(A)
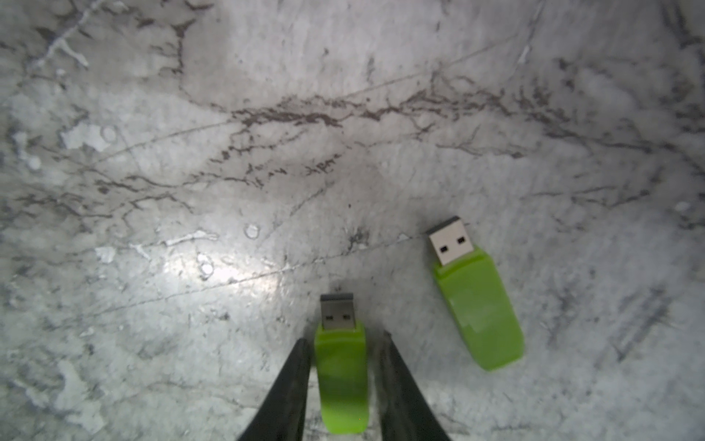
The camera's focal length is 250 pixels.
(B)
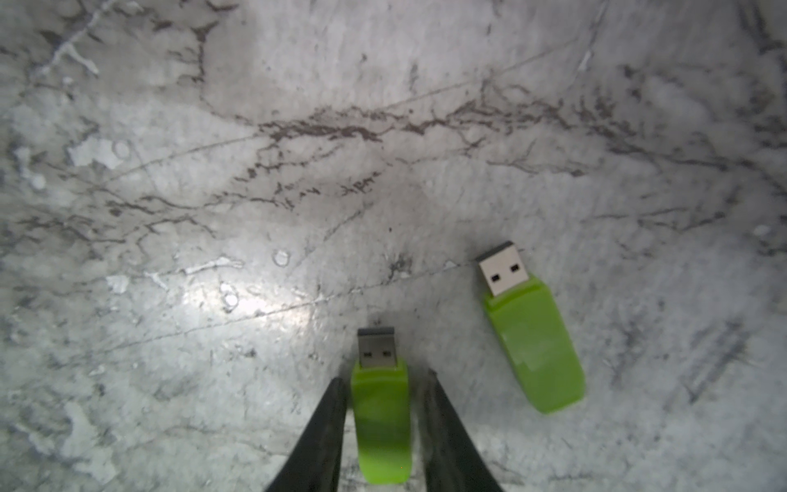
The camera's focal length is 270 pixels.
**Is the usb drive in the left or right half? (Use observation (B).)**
right

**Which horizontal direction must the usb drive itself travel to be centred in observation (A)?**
left

